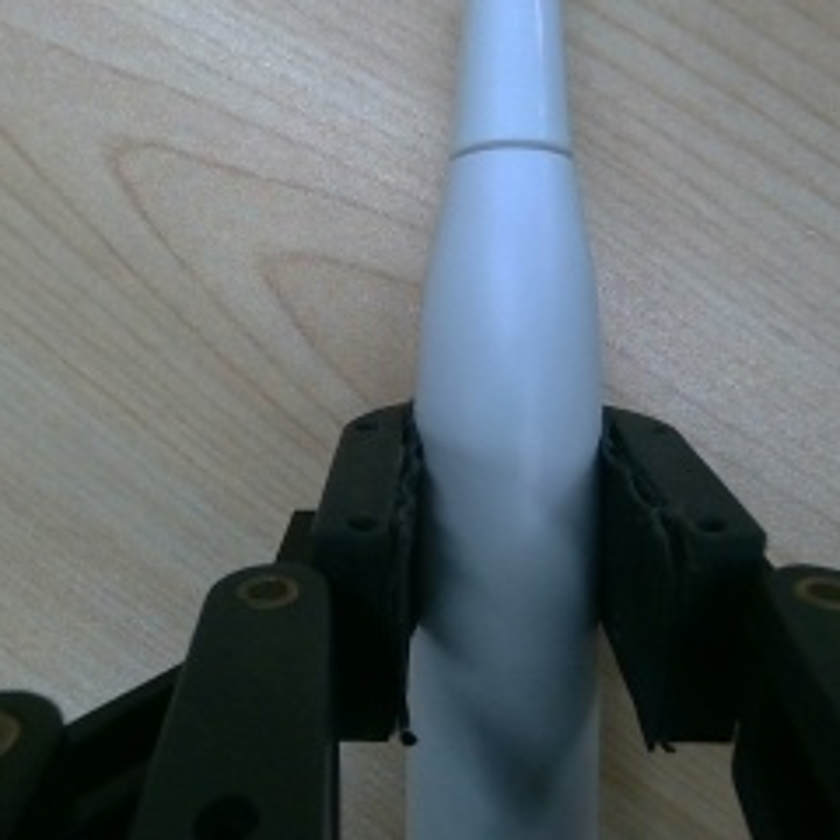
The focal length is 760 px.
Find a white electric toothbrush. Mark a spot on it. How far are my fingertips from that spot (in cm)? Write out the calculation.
Where the fingertips would meet: at (499, 463), depth ≈ 11.2 cm
White electric toothbrush: at (505, 369), depth ≈ 8.1 cm
Ahead = object depth - fingertip depth = 8.1 - 11.2 = -3.1 cm
Right of the fingertips ≈ -0.2 cm
Down from the fingertips ≈ -1.2 cm
Straight-line distance = √(ahead² + right² + down²) = √((-3.1)² + (-0.2)² + (-1.2)²) = 3.3 cm
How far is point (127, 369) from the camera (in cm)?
11.3
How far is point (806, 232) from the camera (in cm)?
10.9
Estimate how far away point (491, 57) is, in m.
0.083
